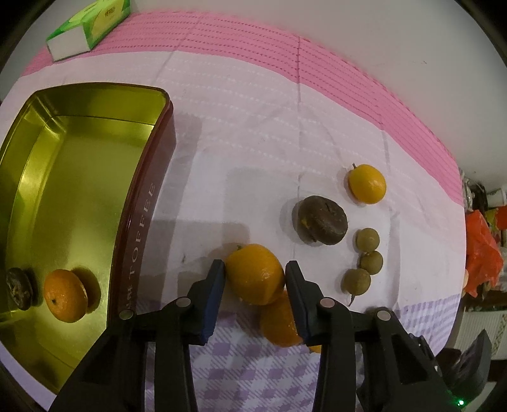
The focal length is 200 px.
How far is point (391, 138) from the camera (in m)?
0.23
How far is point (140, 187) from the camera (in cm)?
8.8
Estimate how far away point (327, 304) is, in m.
0.07
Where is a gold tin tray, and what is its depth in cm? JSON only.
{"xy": [120, 138], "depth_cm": 12.4}
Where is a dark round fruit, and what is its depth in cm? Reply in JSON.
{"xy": [321, 216], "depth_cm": 13.1}
